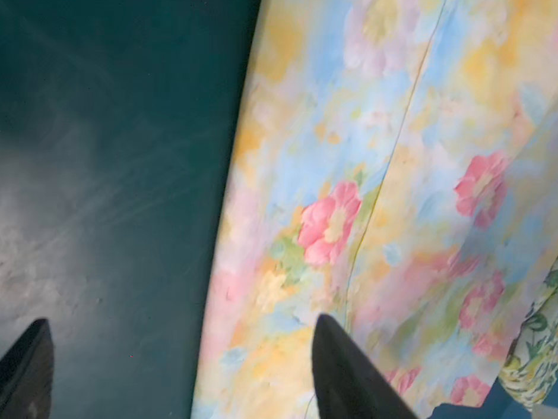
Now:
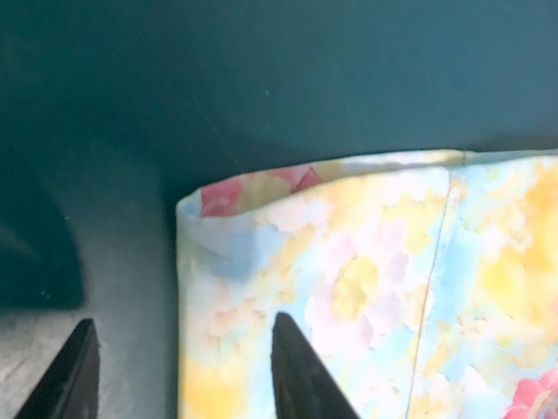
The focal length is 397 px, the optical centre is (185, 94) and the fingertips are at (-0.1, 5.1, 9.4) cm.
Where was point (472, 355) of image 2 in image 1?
[443, 131]
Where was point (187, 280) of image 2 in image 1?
out of view
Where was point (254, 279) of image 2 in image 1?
out of view
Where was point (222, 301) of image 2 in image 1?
out of view
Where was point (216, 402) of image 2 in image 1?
[289, 40]
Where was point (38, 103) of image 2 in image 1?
out of view
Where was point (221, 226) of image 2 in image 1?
out of view
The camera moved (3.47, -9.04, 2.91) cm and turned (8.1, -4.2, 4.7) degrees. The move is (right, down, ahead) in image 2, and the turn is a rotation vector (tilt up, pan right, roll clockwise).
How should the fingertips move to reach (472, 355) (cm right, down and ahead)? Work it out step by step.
In image 1: (443, 131)
Lens distortion: small, but non-square pixels can throw off triangulation
Depth: about 18.8 cm
Right of the camera: about 13.7 cm
Down from the camera: about 11.4 cm
Offset = (right, down, depth) - fingertips = (13.7, 11.4, 18.8) - (-0.1, 5.1, 9.4) = (13.8, 6.3, 9.4) cm
Would the fingertips close on that exact spot? no
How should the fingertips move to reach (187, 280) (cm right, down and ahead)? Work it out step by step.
In image 1: out of view, so can't triangulate
Depth: about 10.9 cm
Right of the camera: about 0.1 cm
Down from the camera: about 4.7 cm
Offset = (right, down, depth) - fingertips = (0.1, 4.7, 10.9) - (-0.1, 5.1, 9.4) = (0.2, -0.4, 1.5) cm
Would the fingertips close on that exact spot? maybe
